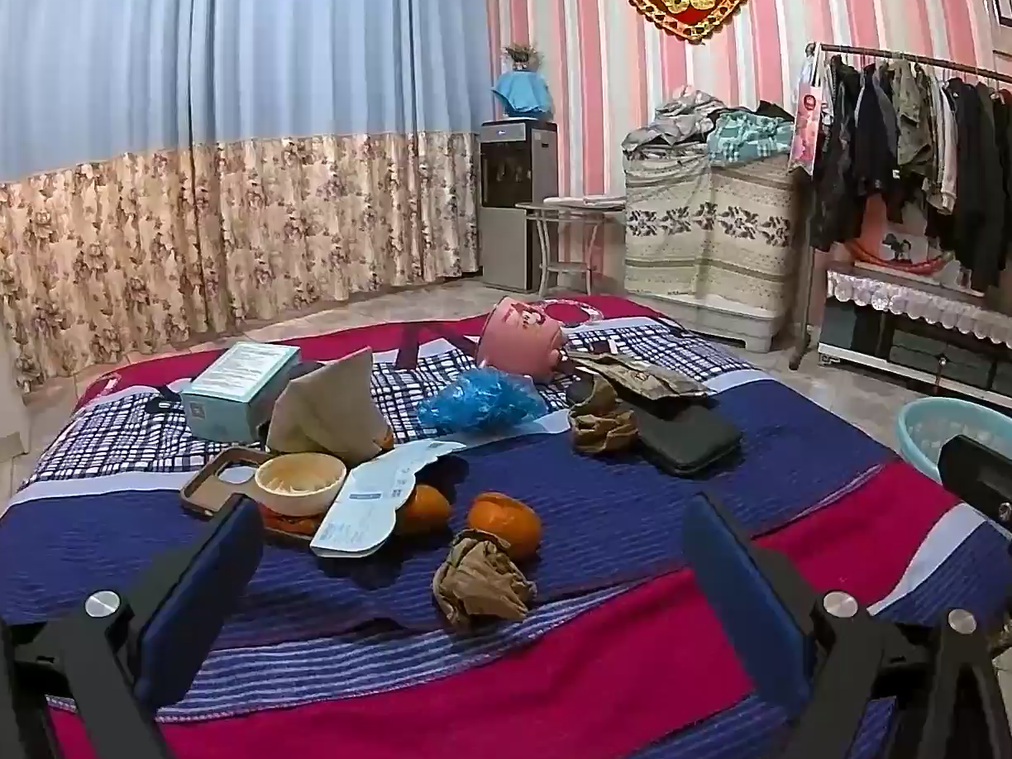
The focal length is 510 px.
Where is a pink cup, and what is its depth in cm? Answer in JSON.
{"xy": [522, 338], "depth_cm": 47.3}
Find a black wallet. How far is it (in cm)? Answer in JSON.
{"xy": [689, 441], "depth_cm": 36.0}
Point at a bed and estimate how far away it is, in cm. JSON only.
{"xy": [635, 532], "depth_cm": 28.8}
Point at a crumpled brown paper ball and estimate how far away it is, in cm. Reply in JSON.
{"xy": [483, 577], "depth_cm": 22.4}
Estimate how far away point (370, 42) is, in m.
2.422
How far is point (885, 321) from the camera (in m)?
1.559
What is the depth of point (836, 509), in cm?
27.2
